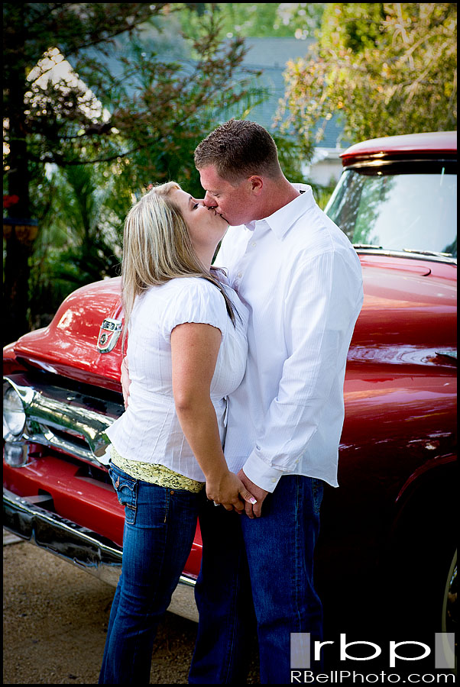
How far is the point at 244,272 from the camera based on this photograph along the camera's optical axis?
2.23m

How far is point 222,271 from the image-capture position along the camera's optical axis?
7.49 feet

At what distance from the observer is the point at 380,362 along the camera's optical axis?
8.91 ft

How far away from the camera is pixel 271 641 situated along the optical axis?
2.02 meters

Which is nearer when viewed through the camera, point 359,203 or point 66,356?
point 66,356

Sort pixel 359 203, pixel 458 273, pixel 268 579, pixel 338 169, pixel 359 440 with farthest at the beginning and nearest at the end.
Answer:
pixel 338 169
pixel 359 203
pixel 458 273
pixel 359 440
pixel 268 579

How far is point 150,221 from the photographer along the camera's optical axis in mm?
2039

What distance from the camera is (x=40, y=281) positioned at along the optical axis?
737cm

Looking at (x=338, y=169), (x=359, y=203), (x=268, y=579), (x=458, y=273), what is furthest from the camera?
(x=338, y=169)

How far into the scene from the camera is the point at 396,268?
322cm

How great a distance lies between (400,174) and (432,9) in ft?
20.1

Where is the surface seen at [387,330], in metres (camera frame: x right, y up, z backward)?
(0.63, 0.05, -2.77)

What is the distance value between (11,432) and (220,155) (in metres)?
1.80

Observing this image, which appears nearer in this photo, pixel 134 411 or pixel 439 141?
pixel 134 411

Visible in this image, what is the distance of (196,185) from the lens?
6516 millimetres

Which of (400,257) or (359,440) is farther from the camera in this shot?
(400,257)

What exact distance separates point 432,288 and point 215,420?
56.9 inches

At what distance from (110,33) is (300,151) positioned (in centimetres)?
267

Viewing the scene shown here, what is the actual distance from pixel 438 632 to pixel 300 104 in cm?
806

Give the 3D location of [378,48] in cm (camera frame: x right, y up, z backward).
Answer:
(201, 399, -940)

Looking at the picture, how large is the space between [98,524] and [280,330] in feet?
3.94

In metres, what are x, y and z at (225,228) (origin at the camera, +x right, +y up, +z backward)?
(-0.01, 0.36, -2.19)

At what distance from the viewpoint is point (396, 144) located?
3.50m
